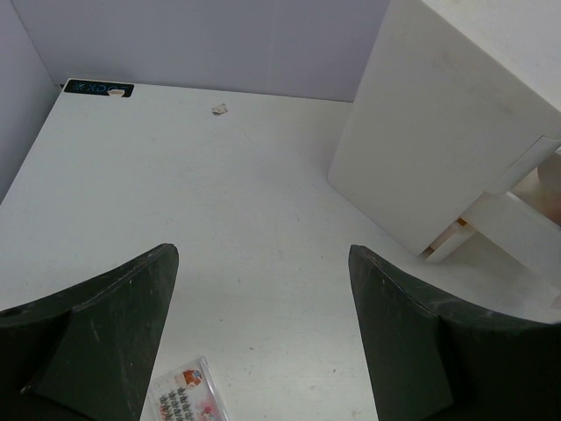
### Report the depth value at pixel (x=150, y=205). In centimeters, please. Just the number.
47.1

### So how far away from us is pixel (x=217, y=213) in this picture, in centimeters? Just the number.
47.5

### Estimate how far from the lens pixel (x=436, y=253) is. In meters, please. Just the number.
0.436

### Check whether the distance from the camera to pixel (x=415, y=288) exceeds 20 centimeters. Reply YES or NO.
NO

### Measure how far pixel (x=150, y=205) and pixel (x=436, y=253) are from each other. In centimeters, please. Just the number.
38.2

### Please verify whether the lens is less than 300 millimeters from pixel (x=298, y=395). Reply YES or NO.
NO

